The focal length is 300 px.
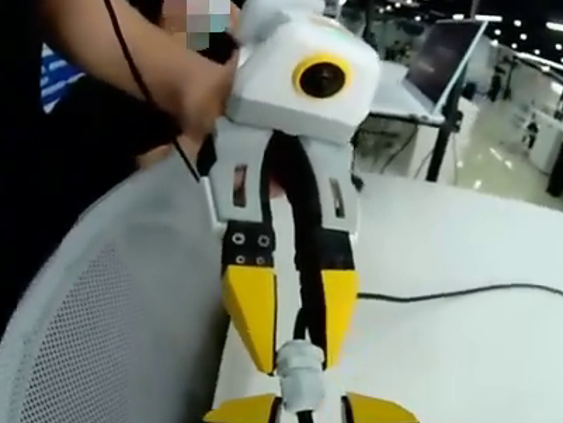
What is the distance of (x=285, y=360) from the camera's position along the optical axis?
0.112 m

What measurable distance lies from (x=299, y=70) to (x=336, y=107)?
0.031m

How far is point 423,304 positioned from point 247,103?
32.1 cm

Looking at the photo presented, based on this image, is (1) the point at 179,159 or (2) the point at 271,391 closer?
(2) the point at 271,391

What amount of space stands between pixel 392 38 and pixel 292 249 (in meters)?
5.491

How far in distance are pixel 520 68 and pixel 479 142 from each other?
235.5cm

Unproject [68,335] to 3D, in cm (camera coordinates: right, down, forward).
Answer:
(-17.4, 9.1, 17.8)

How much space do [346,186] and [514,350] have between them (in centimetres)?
33.2

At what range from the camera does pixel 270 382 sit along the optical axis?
0.252 metres

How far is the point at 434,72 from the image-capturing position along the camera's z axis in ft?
1.813

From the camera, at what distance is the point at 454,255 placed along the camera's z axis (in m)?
0.409

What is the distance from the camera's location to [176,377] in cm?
25.2

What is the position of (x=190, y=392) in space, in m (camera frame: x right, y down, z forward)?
(-0.097, 0.181, 0.252)

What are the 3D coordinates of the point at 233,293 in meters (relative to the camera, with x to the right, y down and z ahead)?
(-0.020, 0.033, 0.119)

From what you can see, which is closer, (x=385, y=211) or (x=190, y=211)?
(x=190, y=211)

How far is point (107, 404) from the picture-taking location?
17.8cm

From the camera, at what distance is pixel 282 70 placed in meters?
0.127

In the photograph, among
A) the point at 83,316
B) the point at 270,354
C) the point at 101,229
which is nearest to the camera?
the point at 270,354

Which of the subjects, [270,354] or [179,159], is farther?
[179,159]

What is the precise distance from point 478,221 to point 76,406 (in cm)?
65.4

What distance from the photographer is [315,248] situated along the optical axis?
0.142 metres

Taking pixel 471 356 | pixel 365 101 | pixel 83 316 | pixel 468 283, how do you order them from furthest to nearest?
pixel 468 283, pixel 471 356, pixel 83 316, pixel 365 101

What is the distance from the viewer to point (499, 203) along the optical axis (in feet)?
1.830
